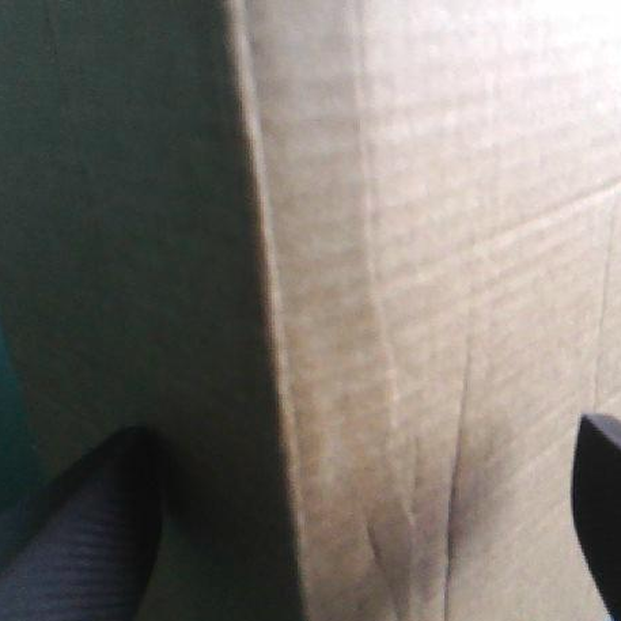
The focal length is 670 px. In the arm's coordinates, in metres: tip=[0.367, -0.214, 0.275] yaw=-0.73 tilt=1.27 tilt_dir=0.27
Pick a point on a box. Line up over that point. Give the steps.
Box: at (446, 272)
Spot straight below the gripper: (367, 469)
Gap right in the picture ≈ -0.014 m, ignoring height (the point only appears right of the landing spot because of the viewpoint)
Gap up in the picture ≈ 0.026 m
Picture right, in the arm's axes = (cos(yaw), sin(yaw)) = (cos(-0.73), sin(-0.73)) = (0.745, -0.667)
Picture up, in the arm's axes = (-sin(yaw), cos(yaw)) = (0.667, 0.745)
Move = gap right * picture right + gap up * picture up = -0.014 * (0.745, -0.667) + 0.026 * (0.667, 0.745) = (0.007, 0.029) m
Target = tip + move = (0.367, -0.214) + (0.007, 0.029) = (0.374, -0.185) m
Length of the move = sqrt(0.007^2 + 0.029^2) = 0.030 m
Lined up before the move (within 0.02 m)? 0.030 >= 0.02, so no
